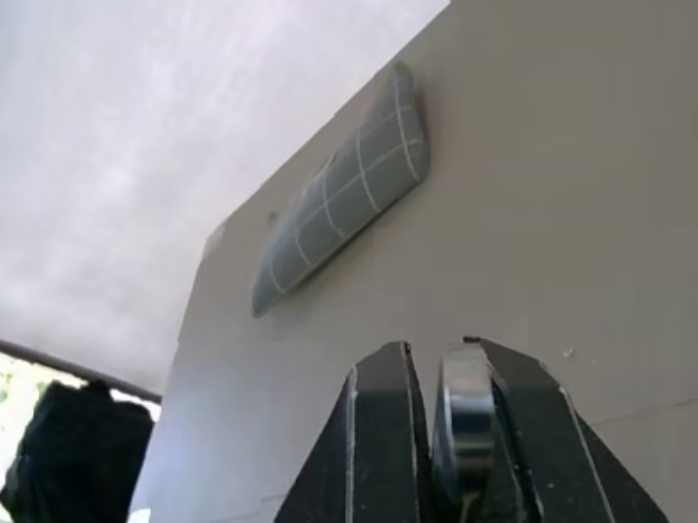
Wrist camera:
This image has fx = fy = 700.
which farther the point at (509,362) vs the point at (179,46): the point at (179,46)
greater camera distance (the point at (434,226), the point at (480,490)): the point at (434,226)
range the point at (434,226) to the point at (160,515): 0.437 m
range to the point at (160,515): 0.690 m
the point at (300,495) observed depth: 0.068 m
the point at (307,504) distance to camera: 0.066 m
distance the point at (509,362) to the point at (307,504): 0.031 m
